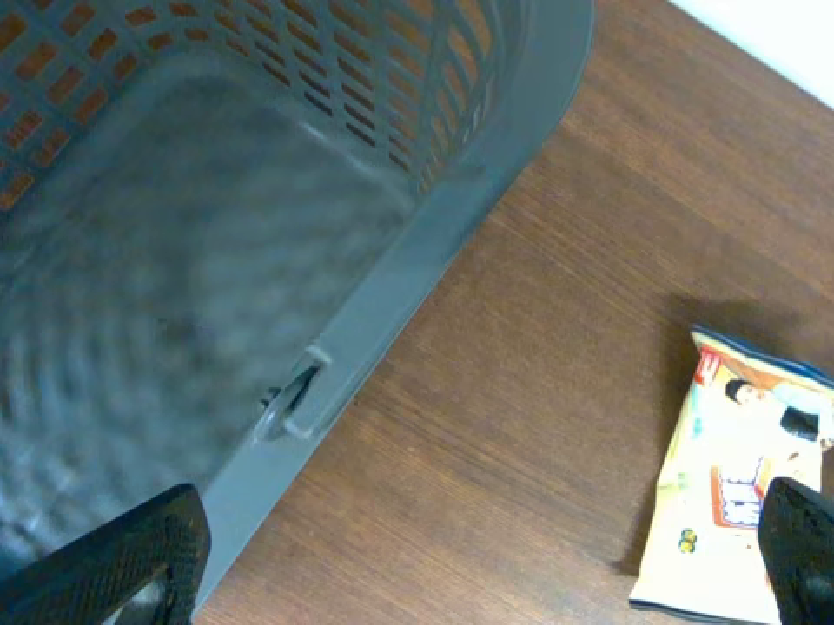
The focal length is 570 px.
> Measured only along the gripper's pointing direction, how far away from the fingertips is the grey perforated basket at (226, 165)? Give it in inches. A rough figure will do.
13
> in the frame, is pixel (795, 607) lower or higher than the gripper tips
lower
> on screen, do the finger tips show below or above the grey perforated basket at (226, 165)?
below
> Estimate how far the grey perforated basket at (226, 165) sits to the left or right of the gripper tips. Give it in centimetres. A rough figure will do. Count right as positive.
-18
